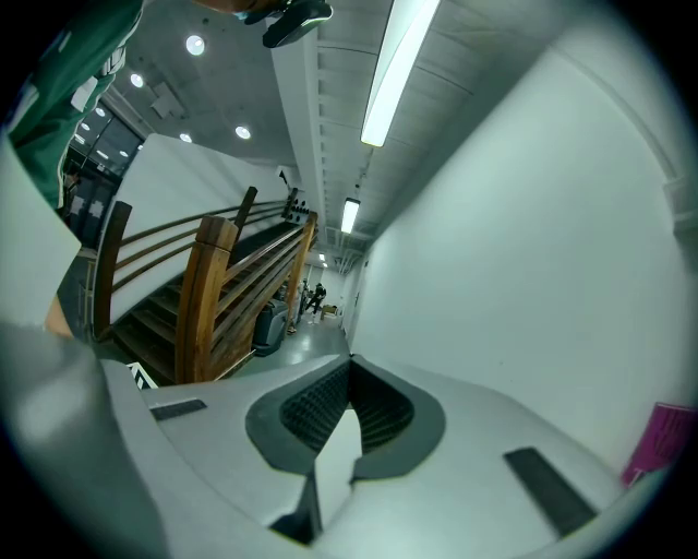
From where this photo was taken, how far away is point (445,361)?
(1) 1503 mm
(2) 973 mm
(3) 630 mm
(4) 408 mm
(3)
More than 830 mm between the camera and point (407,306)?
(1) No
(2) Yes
(2)
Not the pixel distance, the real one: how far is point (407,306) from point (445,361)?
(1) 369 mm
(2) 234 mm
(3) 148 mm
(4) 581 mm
(4)
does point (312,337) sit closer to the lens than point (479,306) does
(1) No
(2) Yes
(1)
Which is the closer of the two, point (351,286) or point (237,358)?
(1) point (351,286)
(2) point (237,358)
(2)
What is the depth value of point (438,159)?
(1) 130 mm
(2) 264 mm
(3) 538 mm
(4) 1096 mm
(4)
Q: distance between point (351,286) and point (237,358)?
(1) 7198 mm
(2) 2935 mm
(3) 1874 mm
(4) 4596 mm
(2)
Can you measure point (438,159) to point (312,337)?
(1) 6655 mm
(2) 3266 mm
(2)
